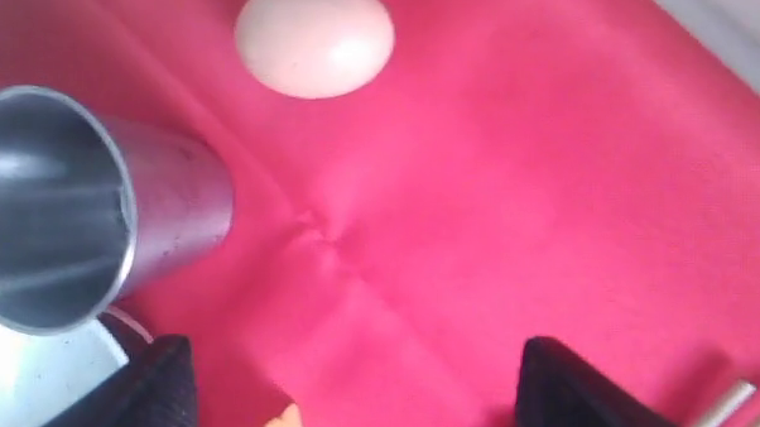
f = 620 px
### In the camera view, which side of the cup, right or left, faces toward the gripper?
a. left b. right
b.

### If this photo were printed as a transparency, would the cup appear on the right or left when viewed face-up?
a. right b. left
b.

